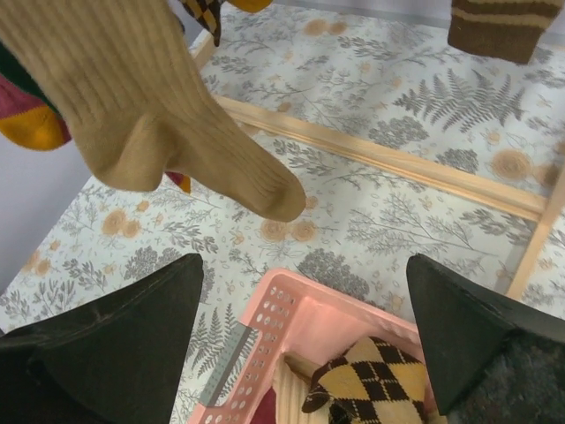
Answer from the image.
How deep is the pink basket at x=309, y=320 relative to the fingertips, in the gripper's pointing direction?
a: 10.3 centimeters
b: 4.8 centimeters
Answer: a
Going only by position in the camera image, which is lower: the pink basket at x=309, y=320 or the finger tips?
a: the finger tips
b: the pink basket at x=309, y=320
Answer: b
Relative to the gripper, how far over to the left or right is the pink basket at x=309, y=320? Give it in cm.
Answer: right: 0.4 centimeters
